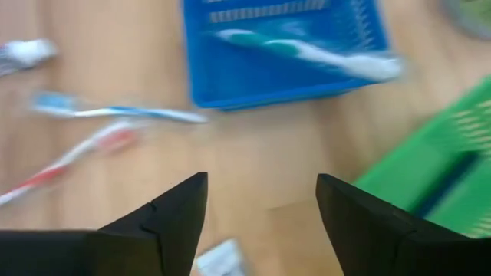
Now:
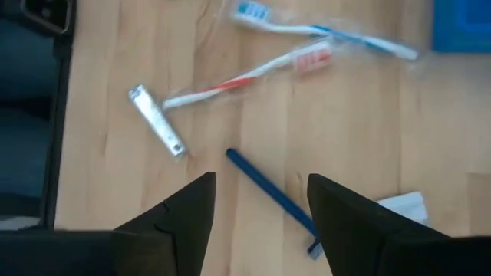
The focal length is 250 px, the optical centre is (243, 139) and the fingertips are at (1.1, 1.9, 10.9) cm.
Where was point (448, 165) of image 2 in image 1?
[251, 207]
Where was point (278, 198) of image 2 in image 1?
out of view
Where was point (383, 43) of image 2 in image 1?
[175, 114]
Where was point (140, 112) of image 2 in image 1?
out of view
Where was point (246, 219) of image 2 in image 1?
out of view
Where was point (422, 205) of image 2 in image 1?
[235, 252]
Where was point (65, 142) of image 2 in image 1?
out of view
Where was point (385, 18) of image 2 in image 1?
[176, 91]
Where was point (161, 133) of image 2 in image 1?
out of view
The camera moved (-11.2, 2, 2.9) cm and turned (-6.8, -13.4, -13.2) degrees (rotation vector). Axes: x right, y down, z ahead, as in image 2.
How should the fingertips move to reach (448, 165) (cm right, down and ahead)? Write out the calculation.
Match in image 1: (251, 207)
Lens distortion: small
With the camera's turn undone = (251, 207) rotated by (6.8, 13.4, 13.2) degrees = (297, 184)
Parallax in x = 297 - 448 = -151 px
Pixels from centre = 297 - 243 = 54 px
Depth = (focal length × move right - pixels from centre × move ahead) / parallax = (250 × (-11.2) - 54 × 2.9) / (-151) = (-2800 - 156.6) / (-151) = -2956.6 / (-151) = 19.6 cm
Right of the camera ≈ 16.3 cm
Down from the camera ≈ 2.1 cm
Offset = (right, down, depth) - fingertips = (16.3, 2.1, 19.6) - (1.1, 1.9, 10.9) = (15.2, 0.2, 8.7) cm
If I closed now, would that point be between the fingertips? no
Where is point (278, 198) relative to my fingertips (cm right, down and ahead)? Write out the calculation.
Match in image 1: out of view, so can't triangulate
Depth ≈ 20.4 cm
Right of the camera = (x - centre x) × depth / focal length = (278 - 243) × 20.4 / 250 = 2.9 cm
Down from the camera = (y - centre y) × depth / focal length = (198 - 139) × 20.4 / 250 = 4.8 cm
Offset = (right, down, depth) - fingertips = (2.9, 4.8, 20.4) - (1.1, 1.9, 10.9) = (1.8, 2.9, 9.5) cm
If I closed now, would that point be between the fingertips? no
